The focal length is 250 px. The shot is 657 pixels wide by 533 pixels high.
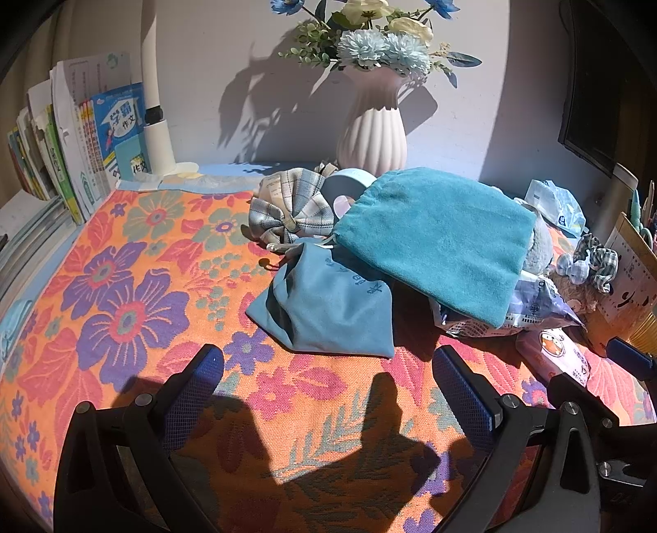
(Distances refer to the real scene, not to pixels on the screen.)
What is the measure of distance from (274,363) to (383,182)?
14.5 centimetres

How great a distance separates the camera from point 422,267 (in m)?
0.138

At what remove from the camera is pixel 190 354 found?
0.139 meters

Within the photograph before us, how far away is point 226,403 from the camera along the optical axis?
0.119 m

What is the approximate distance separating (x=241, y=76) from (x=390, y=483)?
52.8 centimetres

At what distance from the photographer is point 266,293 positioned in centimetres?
17.6

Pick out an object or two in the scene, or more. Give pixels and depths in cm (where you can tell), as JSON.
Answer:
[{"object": "books", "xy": [69, 163]}, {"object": "teal pouch", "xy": [436, 242], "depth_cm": 14.2}, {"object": "cloth", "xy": [123, 286], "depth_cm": 17.5}, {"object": "vase", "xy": [371, 139], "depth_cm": 26.7}]

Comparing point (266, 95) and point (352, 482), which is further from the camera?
point (266, 95)

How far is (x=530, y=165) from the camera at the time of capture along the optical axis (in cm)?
38.1

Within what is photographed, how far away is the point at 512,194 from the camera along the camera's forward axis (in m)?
0.420

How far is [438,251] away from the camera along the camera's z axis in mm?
140

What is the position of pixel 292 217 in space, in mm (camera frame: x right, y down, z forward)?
(-32, -44, 221)

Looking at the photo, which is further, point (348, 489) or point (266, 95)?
point (266, 95)

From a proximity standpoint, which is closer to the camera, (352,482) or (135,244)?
(352,482)

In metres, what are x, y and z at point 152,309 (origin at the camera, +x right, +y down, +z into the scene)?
(-0.139, 0.033, 0.161)

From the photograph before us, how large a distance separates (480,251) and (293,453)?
154mm

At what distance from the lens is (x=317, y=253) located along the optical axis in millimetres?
157

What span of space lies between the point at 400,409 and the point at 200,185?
0.363m
